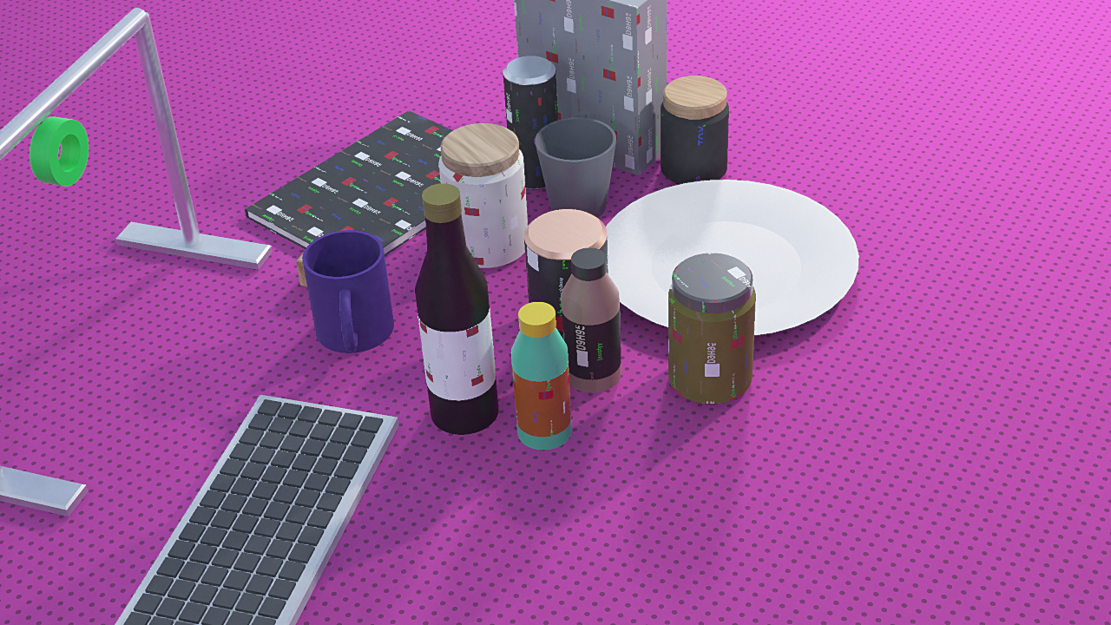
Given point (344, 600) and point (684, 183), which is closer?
point (344, 600)

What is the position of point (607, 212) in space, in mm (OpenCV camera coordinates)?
(53, -102, 1605)

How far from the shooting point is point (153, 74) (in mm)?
1449

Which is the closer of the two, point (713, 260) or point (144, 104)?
point (713, 260)

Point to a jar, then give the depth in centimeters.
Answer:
(711, 328), 131.1 centimeters

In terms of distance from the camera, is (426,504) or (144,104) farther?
(144,104)

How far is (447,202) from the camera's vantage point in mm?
1225

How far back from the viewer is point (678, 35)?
1.88 meters

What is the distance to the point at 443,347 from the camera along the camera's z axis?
129.6 centimetres

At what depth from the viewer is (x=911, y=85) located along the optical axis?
5.807 ft

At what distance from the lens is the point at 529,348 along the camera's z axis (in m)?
1.28

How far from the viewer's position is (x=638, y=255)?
1.53 meters

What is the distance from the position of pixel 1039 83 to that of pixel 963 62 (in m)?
0.09

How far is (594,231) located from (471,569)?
0.33 meters

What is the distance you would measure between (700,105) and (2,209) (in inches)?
29.13

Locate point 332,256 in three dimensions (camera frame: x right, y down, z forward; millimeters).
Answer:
(-207, -52, 1462)

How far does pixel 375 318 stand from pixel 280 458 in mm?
178

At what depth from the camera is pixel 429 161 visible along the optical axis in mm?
1672
